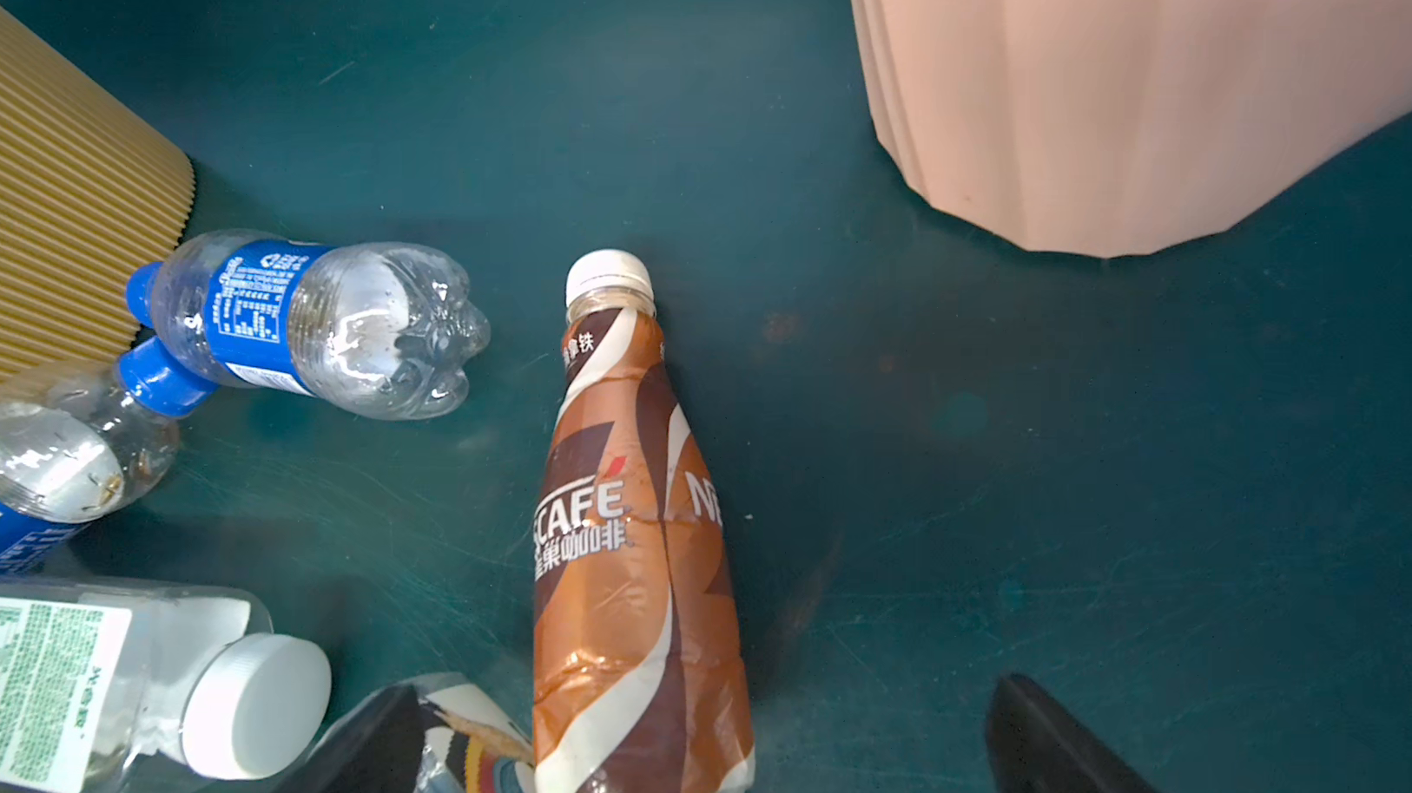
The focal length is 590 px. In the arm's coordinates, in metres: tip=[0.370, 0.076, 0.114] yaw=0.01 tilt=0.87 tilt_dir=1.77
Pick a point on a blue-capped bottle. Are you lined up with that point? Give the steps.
Blue-capped bottle: at (63, 445)
Where the gripper would land if it went straight down: (729, 682)
Offset right in the image ≈ -0.260 m
Offset up in the image ≈ 0.077 m
Image right, in the arm's axes = (cos(yaw), sin(yaw)) = (cos(0.01), sin(0.01)) = (1.000, 0.010)
Image up, in the arm's axes = (-sin(yaw), cos(yaw)) = (-0.010, 1.000)
Move = offset right × image right + offset up × image up = -0.260 × (1.000, 0.010) + 0.077 × (-0.010, 1.000) = (-0.261, 0.074) m
New position = tip + move = (0.370, 0.076) + (-0.261, 0.074) = (0.109, 0.150) m
Distance to move = √((-0.261)² + 0.074²) = 0.271 m
Lined up (within 0.02 m)? 0.271 ≥ 0.02, so no
